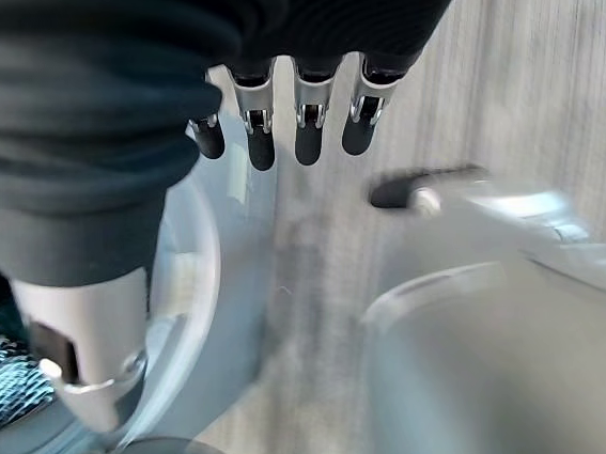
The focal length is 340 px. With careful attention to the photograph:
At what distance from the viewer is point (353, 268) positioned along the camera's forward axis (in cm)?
62.8

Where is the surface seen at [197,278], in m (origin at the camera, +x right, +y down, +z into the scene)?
(-0.150, 0.073, 0.464)

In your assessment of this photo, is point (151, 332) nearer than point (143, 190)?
No

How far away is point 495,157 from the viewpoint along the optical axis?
0.57m

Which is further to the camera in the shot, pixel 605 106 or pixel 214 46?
pixel 605 106

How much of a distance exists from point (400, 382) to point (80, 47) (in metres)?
0.15

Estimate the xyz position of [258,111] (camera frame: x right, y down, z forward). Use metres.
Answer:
(-0.019, -0.048, 0.142)

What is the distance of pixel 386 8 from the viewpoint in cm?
6.9

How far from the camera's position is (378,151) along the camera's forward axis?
617 millimetres

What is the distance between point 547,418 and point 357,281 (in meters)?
0.49

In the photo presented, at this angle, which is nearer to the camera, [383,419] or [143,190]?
[143,190]

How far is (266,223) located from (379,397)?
0.53m

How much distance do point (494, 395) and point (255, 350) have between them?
578mm

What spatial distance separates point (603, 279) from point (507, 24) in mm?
555

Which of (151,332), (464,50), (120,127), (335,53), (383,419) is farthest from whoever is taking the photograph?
(464,50)

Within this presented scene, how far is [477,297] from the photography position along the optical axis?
161 mm

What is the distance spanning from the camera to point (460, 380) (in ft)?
0.52

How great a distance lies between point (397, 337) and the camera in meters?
0.16

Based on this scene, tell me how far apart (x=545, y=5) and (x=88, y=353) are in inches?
29.10

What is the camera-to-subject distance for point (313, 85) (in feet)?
0.43

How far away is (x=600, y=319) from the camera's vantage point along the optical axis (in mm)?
171

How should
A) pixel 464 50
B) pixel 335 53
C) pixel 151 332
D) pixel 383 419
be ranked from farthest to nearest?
1. pixel 464 50
2. pixel 151 332
3. pixel 383 419
4. pixel 335 53

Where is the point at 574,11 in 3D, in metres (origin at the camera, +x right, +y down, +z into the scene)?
(0.407, -0.324, 0.544)
